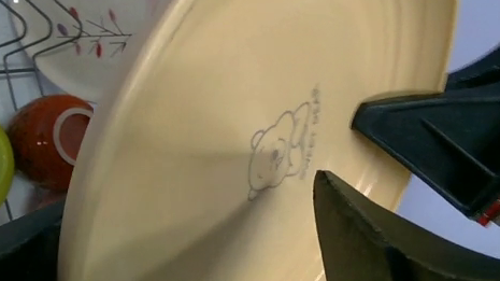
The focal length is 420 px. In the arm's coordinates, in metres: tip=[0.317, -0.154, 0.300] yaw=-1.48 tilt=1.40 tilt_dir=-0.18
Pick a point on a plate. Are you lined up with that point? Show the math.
Plate: at (251, 145)
Where the gripper would land, going straight down: (221, 176)
Error right in the picture ≈ 0.000 m
Error up in the picture ≈ 0.009 m
Picture right, in the arm's axes = (cos(yaw), sin(yaw)) = (cos(-1.48), sin(-1.48)) = (0.091, -0.996)
Picture up, in the arm's axes = (-sin(yaw), cos(yaw)) = (0.996, 0.091)
Move = error right × picture right + error up × picture up = 0.000 × (0.091, -0.996) + 0.009 × (0.996, 0.091) = (0.009, 0.001) m
Goal = tip + move = (0.317, -0.154) + (0.009, 0.001) = (0.326, -0.153) m
Distance to move = √(0.009² + 0.001²) = 0.009 m
Lined up (within 0.02 m)? 0.009 < 0.02, so yes
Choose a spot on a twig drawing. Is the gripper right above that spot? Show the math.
Twig drawing: at (98, 36)
Where the gripper would land, going straight down: (221, 176)
Error right in the picture ≈ 0.084 m (measured in the arm's xy plane; from this camera angle, the point appears left of the landing spot)
Error up in the picture ≈ 0.174 m
Picture right, in the arm's axes = (cos(yaw), sin(yaw)) = (cos(-1.48), sin(-1.48)) = (0.091, -0.996)
Picture up, in the arm's axes = (-sin(yaw), cos(yaw)) = (0.996, 0.091)
Move = error right × picture right + error up × picture up = 0.084 × (0.091, -0.996) + 0.174 × (0.996, 0.091) = (0.181, -0.068) m
Goal = tip + move = (0.317, -0.154) + (0.181, -0.068) = (0.498, -0.222) m
Distance to move = √(0.181² + (-0.068)²) = 0.193 m
Lined up (within 0.02 m)? 0.193 ≥ 0.02, so no
